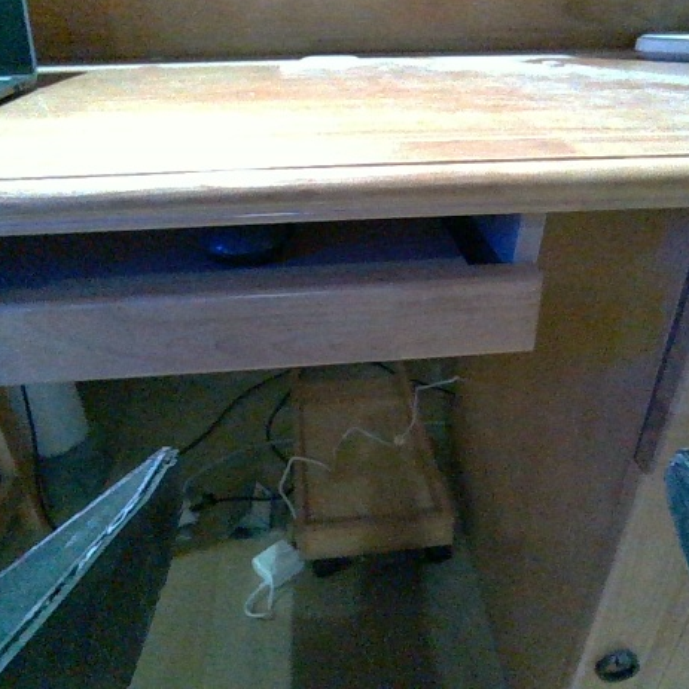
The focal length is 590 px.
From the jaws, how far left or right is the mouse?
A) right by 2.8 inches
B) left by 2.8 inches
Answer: B
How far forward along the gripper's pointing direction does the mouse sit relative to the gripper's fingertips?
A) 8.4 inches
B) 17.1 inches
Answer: A
